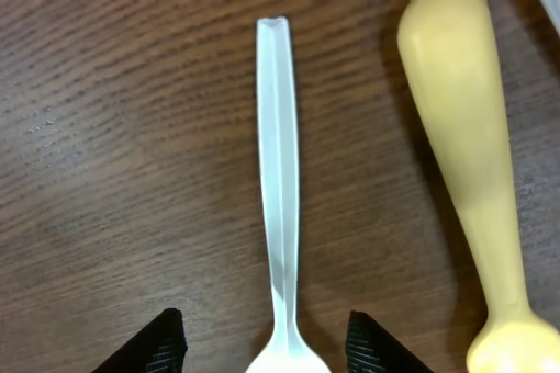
Prompt: What's the left-right and up-down distance between where the gripper is pointing and the white spoon at pixel 286,372? Answer in a sentence.
Response: Before approaching the white spoon at pixel 286,372, the arm must first move 0.9cm right and 5.3cm down.

Prompt: In the approach direction, what's the distance between the fingertips and the white spoon at pixel 286,372? Answer in a sentence.
Response: In the pointing direction, the distance still to close between the jaws and the white spoon at pixel 286,372 is 2.9cm.

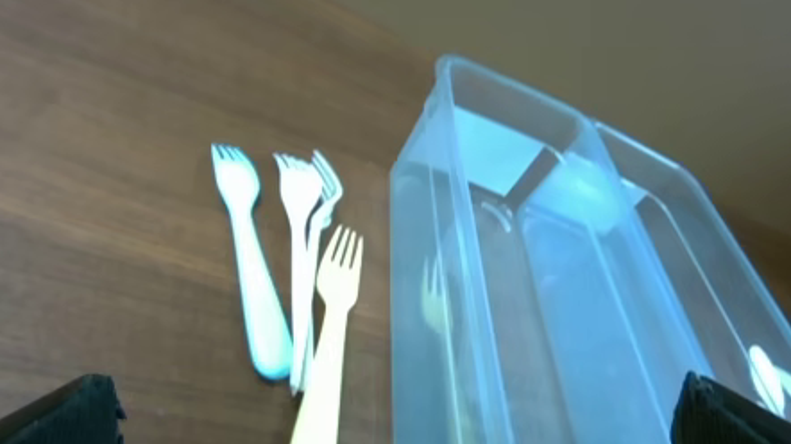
Prompt: In the approach direction, what's the distance between the fingertips and the fork container at pixel 537,294? Answer in a sentence.
Response: In the pointing direction, the distance still to close between the jaws and the fork container at pixel 537,294 is 28.8cm.

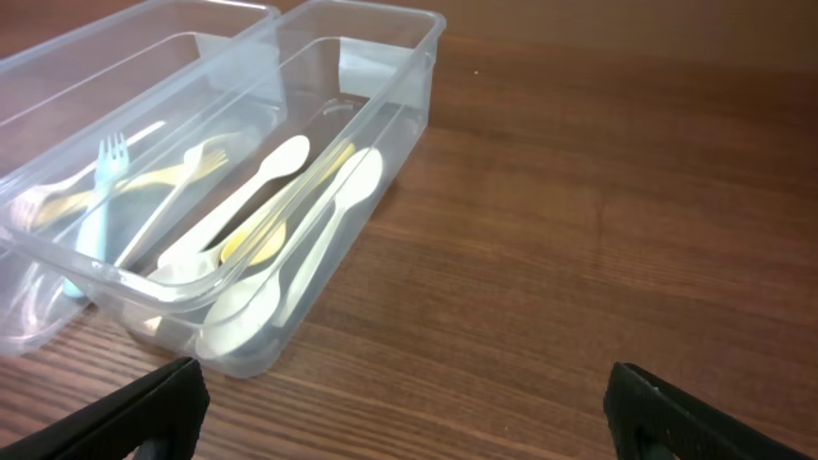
Prompt: In the approach direction, what's the distance between the fingertips and the white spoon at pixel 285,160? Answer in a sentence.
Response: In the pointing direction, the distance still to close between the jaws and the white spoon at pixel 285,160 is 27.9cm.

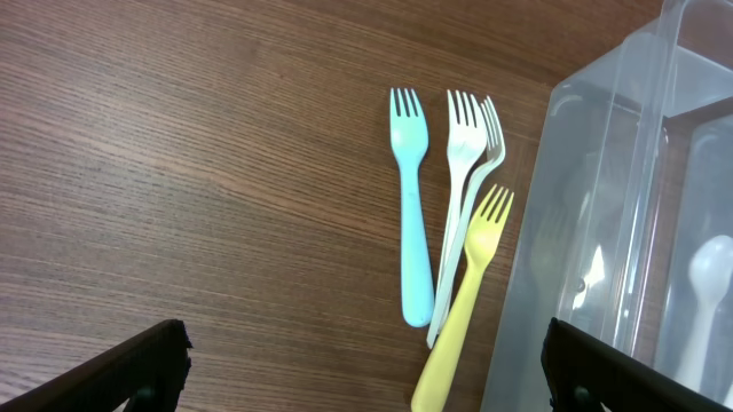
Prompt: In the approach direction, what's the distance between the fingertips and the white fork at pixel 495,136? Answer in a sentence.
Response: In the pointing direction, the distance still to close between the jaws and the white fork at pixel 495,136 is 17.6cm.

